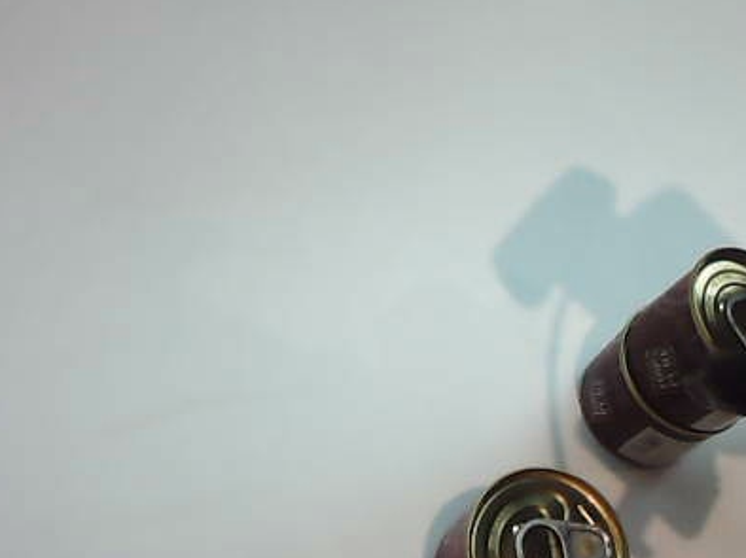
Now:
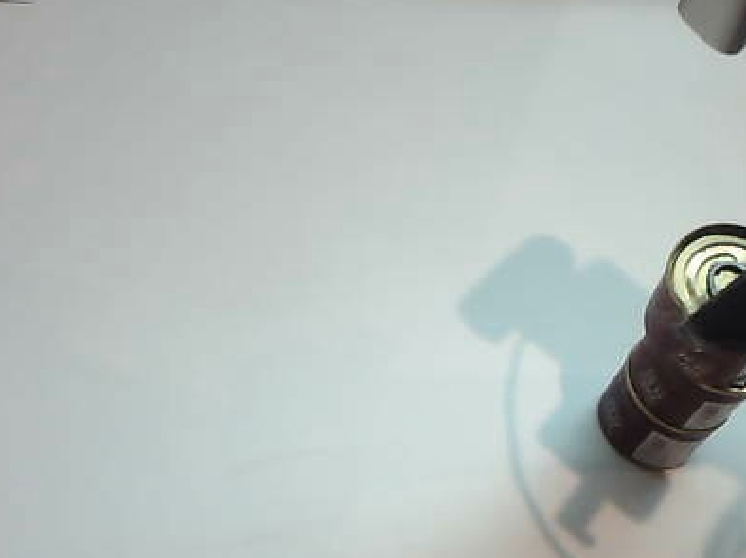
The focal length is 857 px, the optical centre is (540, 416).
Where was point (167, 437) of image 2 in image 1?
[26, 378]
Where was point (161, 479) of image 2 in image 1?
[19, 435]
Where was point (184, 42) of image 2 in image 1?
out of view
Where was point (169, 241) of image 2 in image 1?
[28, 103]
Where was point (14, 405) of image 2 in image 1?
out of view
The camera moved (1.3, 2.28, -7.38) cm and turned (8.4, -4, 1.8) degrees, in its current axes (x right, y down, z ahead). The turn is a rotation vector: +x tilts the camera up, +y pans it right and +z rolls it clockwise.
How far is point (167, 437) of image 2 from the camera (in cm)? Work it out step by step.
In image 1: (26, 378)
Lens distortion: small
With the camera's turn undone = (26, 378) rotated by (-8.4, 4, -1.8) degrees = (103, 518)
Disparity in y = 518 − 437 = 81 px
Pixels from centre = 518 − 416 = 102 px
Depth = (focal length × move down − pixels from centre × move ahead) / disparity = (857 × 2.28 − 102 × (-7.38)) / 81 = (1953.96 − (-752.76)) / 81 = 2706.72 / 81 = 33.4 cm
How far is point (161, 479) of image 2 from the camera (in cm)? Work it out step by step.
In image 1: (19, 435)
Lens distortion: small
With the camera's turn undone = (19, 435) rotated by (-8.4, 4, -1.8) degrees = (93, 574)
Disparity in y = 574 − 479 = 95 px
Pixels from centre = 574 − 416 = 158 px
Depth = (focal length × move down − pixels from centre × move ahead) / disparity = (857 × 2.28 − 158 × (-7.38)) / 95 = (1953.96 − (-1166.04)) / 95 = 3120 / 95 = 32.8 cm
